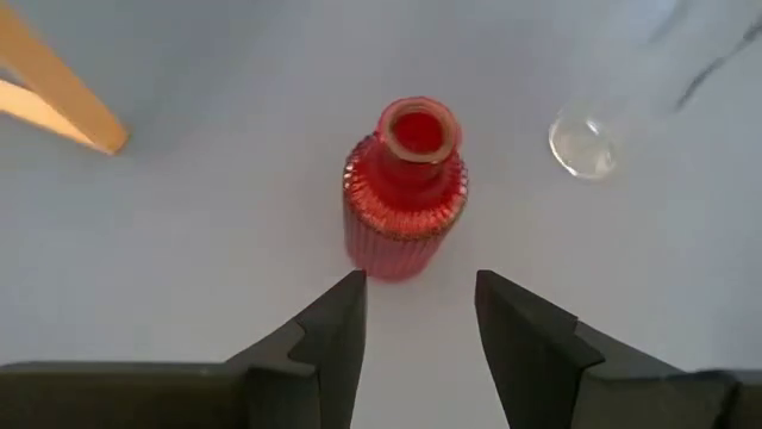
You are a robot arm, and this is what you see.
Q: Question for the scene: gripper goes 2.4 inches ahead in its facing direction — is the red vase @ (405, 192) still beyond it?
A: no
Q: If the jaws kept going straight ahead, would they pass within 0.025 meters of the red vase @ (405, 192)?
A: yes
